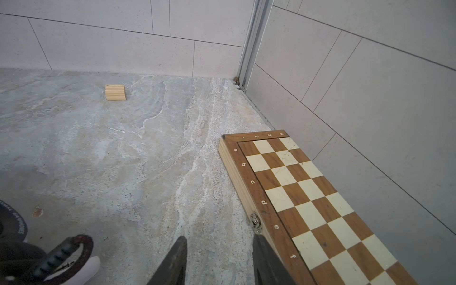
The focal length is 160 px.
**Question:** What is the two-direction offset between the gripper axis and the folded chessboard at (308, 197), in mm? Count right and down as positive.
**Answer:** 110, 45

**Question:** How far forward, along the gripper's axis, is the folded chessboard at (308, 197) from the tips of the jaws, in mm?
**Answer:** 88

